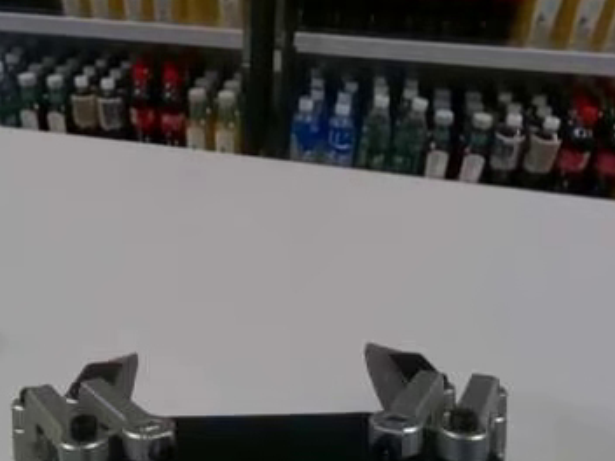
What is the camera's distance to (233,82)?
1368 mm

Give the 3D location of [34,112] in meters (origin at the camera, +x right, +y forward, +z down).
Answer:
(-0.684, 1.381, -0.296)

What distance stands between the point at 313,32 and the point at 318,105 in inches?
7.06

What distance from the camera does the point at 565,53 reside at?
118.0 centimetres

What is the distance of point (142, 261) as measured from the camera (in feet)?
1.432

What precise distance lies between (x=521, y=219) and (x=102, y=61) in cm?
123.2

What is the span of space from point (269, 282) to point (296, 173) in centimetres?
15.0

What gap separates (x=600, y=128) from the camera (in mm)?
1277

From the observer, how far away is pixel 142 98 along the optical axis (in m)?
1.329

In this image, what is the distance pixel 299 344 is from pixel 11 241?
24.8cm

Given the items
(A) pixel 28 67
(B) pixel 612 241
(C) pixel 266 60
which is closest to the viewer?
(B) pixel 612 241

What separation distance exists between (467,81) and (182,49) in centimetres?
70.5

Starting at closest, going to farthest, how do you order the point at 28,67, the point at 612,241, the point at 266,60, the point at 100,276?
the point at 100,276 → the point at 612,241 → the point at 266,60 → the point at 28,67

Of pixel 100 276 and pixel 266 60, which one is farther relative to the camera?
pixel 266 60

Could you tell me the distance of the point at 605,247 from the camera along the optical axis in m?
0.508

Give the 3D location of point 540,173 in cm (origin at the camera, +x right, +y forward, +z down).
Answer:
(49.4, 130.6, -12.1)

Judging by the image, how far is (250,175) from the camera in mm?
542

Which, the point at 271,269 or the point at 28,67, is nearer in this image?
the point at 271,269

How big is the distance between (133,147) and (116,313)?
0.246m

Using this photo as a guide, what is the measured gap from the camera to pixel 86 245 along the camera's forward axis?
447 mm

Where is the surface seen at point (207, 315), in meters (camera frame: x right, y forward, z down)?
(-0.070, 0.396, 0.059)

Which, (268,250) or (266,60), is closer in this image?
(268,250)

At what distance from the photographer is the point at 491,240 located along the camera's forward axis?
49.8 cm
